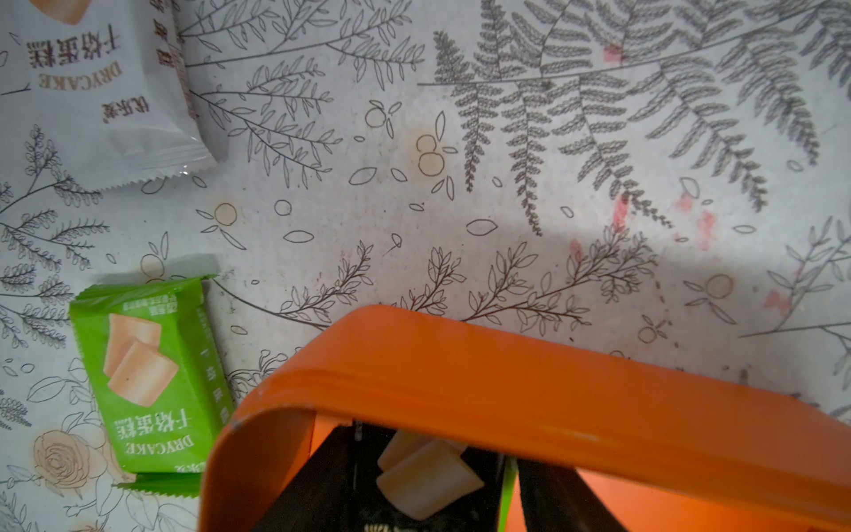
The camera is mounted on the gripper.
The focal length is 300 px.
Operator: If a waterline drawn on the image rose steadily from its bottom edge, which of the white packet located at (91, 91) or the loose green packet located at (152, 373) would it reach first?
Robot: The loose green packet.
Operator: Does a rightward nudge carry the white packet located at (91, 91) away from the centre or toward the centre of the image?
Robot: Toward the centre.
